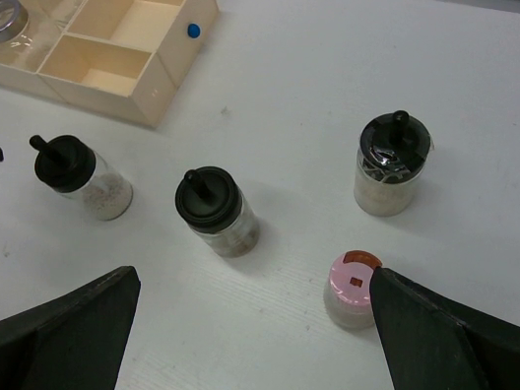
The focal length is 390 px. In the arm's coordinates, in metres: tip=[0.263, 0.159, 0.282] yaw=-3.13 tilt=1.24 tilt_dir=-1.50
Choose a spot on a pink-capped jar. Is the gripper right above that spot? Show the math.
Pink-capped jar: pixel (346, 296)
Where the gripper would land: (309, 337)
Gap right in the picture ≈ 0.038 m
Gap up in the picture ≈ 0.022 m
Picture right, in the arm's axes = (cos(yaw), sin(yaw)) = (cos(-3.13), sin(-3.13)) = (-1.000, -0.012)
Picture up, in the arm's axes = (-sin(yaw), cos(yaw)) = (0.012, -1.000)
Move = gap right × picture right + gap up × picture up = 0.038 × (-1.000, -0.012) + 0.022 × (0.012, -1.000) = (-0.038, -0.022) m
Goal = tip + move = (0.263, 0.159) + (-0.038, -0.022) = (0.225, 0.137) m
Length of the move = √((-0.038)² + (-0.022)²) = 0.044 m
Lined up (within 0.02 m)? 0.044 ≥ 0.02, so no
